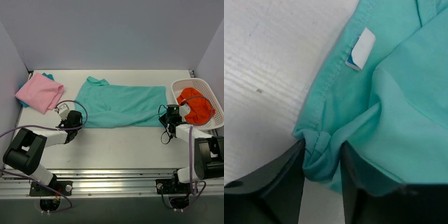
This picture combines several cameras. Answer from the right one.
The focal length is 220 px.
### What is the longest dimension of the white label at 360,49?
around 31 millimetres

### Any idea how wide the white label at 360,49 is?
around 13 millimetres

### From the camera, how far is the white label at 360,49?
around 157 millimetres

